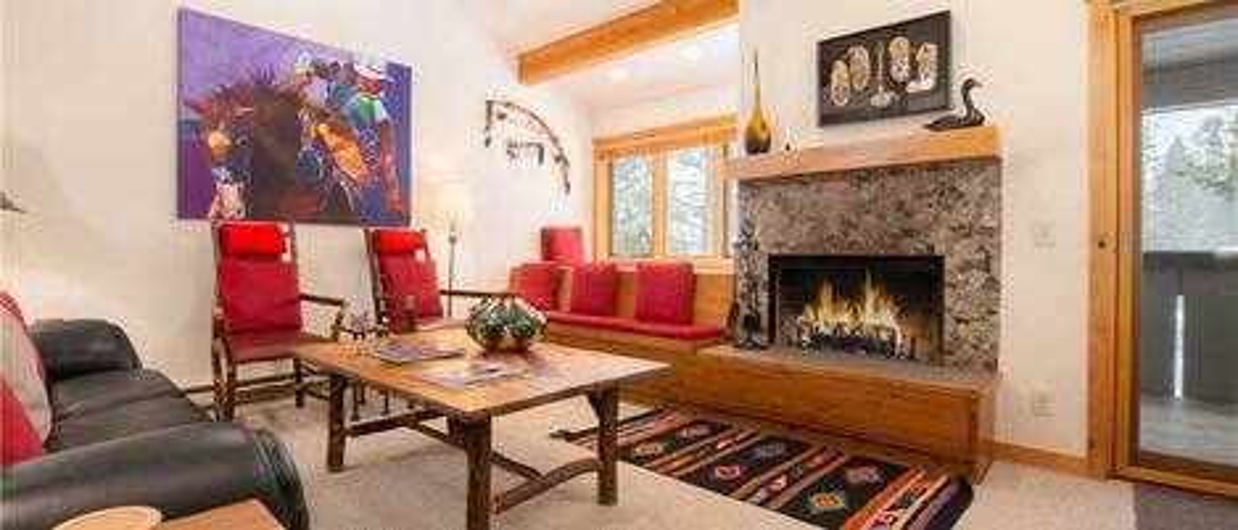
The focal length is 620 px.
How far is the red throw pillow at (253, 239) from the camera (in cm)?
347.7
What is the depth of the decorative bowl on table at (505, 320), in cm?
244.5
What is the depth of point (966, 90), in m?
2.791
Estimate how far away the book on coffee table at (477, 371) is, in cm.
204.7
